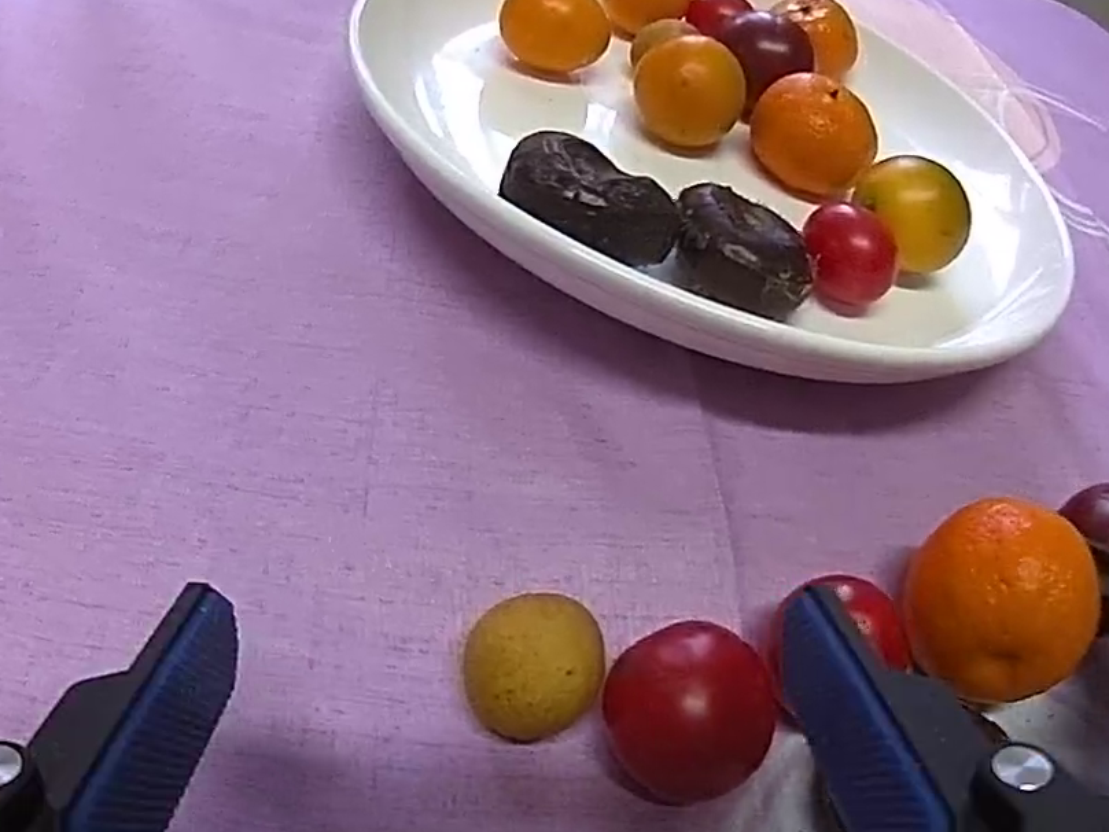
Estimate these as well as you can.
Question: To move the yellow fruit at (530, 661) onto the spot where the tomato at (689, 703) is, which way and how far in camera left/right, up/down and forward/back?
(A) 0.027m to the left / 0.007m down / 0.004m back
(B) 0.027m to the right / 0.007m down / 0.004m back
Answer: (B)

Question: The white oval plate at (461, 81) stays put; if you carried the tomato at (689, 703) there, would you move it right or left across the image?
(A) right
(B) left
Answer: (B)

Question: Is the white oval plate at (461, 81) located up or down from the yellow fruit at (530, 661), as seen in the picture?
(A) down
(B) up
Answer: (B)

